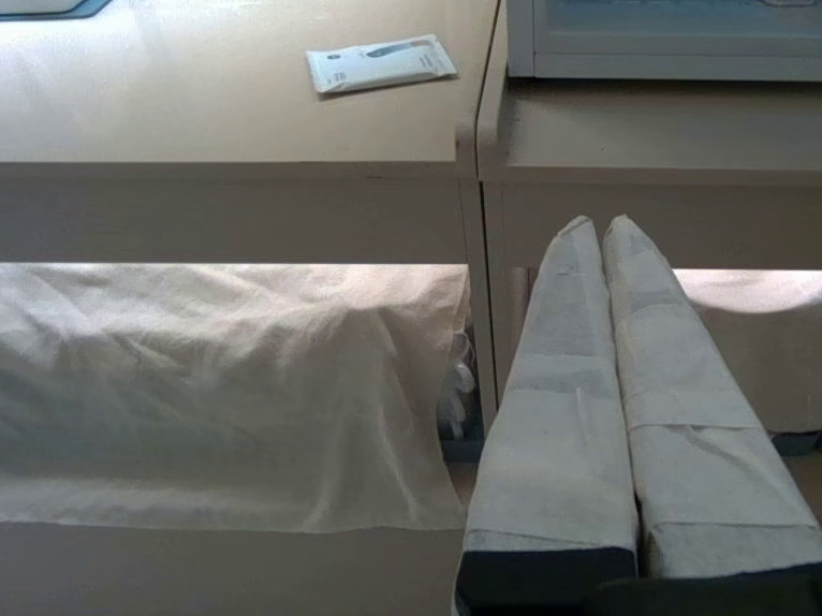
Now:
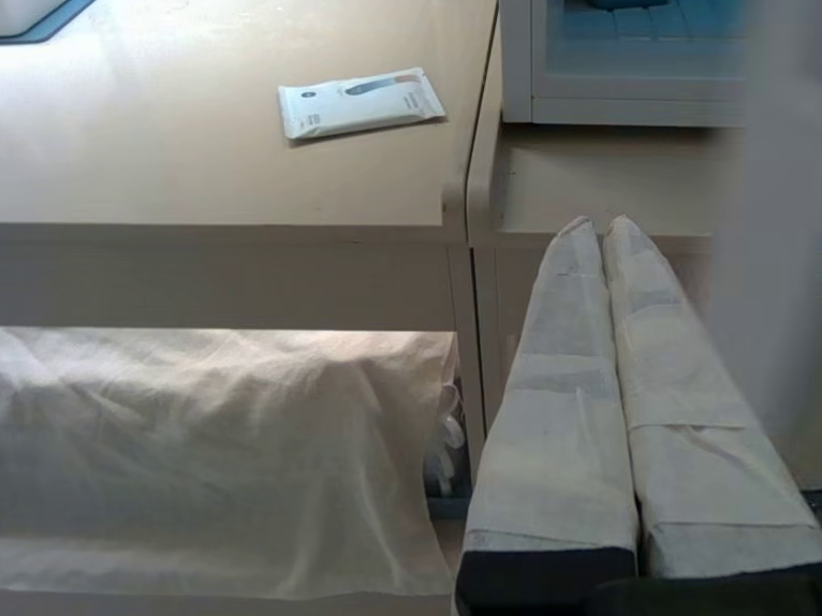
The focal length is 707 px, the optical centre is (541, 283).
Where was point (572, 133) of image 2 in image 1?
[570, 87]
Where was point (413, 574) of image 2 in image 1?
[429, 509]
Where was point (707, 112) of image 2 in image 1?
[696, 65]
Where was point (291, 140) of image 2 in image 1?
[320, 94]
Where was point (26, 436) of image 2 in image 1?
[72, 382]
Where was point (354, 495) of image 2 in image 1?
[373, 434]
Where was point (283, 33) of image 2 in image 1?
[307, 7]
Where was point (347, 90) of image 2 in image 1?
[368, 53]
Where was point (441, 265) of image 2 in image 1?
[454, 199]
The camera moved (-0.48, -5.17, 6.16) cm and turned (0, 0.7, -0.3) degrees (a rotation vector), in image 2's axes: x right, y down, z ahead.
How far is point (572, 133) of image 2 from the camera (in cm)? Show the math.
Match in image 1: (570, 87)
Lens distortion: small
With the camera's turn undone = (570, 87) rotated by (0, -0.7, 0.3) degrees = (562, 87)
Parallax in y = 87 − 133 = -46 px
Pixels from centre = 87 − 283 = -196 px
Depth = (focal length × move down − pixels from centre × move ahead) / parallax = (707 × (-5.17) − (-196) × 6.16) / (-46) = (-3655.19 − (-1207.36)) / (-46) = -2447.83 / (-46) = 53.2 cm
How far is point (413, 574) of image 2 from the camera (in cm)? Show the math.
Match in image 1: (429, 509)
Lens distortion: small
With the camera's turn undone = (429, 509) rotated by (0, -0.7, 0.3) degrees = (419, 509)
Parallax in y = 509 − 574 = -65 px
Pixels from centre = 509 − 283 = 226 px
Depth = (focal length × move down − pixels from centre × move ahead) / parallax = (707 × (-5.17) − 226 × 6.16) / (-65) = (-3655.19 − 1392.16) / (-65) = -5047.35 / (-65) = 77.7 cm
